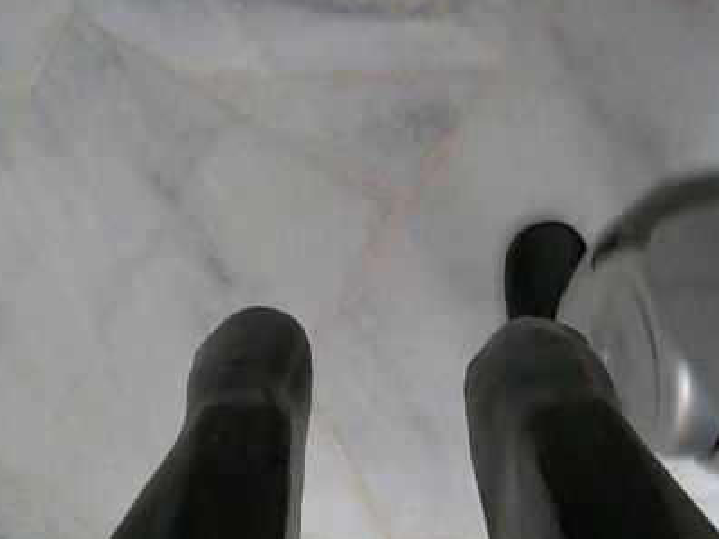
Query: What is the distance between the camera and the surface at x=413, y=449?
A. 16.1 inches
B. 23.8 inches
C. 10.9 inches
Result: B
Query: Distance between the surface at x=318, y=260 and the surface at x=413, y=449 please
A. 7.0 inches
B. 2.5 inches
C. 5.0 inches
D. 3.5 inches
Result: A
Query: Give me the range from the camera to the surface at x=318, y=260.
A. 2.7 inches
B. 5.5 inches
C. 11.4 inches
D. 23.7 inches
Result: D
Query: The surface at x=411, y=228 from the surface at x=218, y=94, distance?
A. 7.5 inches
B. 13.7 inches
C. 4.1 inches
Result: A
